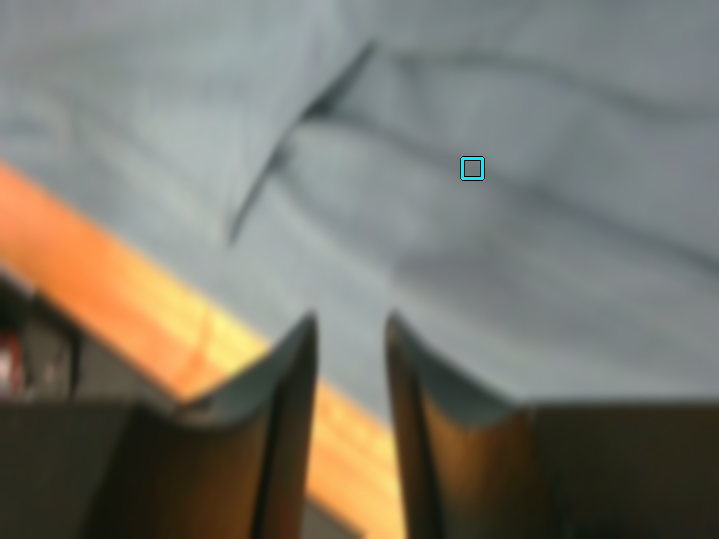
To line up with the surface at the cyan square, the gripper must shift right.
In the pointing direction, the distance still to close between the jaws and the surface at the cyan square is 4.9 cm.
